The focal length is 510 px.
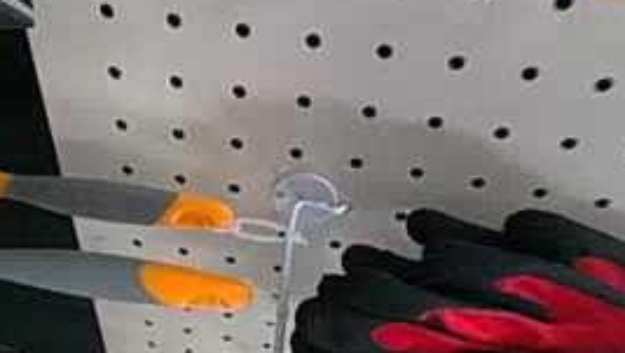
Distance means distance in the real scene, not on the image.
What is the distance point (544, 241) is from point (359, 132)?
90mm

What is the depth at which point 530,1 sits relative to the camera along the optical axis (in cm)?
19.2

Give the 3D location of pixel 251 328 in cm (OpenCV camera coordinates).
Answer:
(-4.2, 10.5, 34.3)

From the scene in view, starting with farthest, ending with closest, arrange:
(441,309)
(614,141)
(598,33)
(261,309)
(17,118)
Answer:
(261,309), (17,118), (614,141), (598,33), (441,309)

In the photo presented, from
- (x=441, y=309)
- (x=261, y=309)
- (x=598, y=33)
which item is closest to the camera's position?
(x=441, y=309)

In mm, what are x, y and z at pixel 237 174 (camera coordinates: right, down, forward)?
(-38, -1, 255)

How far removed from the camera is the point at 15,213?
1.041 ft

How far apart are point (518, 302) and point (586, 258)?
0.036 m

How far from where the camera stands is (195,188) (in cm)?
26.4

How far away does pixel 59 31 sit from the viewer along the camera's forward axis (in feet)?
0.698

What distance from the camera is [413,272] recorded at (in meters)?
0.180

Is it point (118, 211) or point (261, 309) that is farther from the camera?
point (261, 309)

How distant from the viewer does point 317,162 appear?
0.246 m

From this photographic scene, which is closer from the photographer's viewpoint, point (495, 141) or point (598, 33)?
point (598, 33)

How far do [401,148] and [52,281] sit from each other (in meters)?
0.159

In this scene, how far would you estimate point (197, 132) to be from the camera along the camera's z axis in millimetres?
241

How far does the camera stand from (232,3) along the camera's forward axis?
200 mm

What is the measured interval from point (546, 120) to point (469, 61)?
0.044 meters

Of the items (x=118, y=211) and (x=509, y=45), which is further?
(x=118, y=211)

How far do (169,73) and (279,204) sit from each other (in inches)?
3.41

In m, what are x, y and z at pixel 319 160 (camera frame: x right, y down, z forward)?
(0.003, -0.008, 0.245)

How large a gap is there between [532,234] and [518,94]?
65mm

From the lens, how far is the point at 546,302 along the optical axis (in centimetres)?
16.7
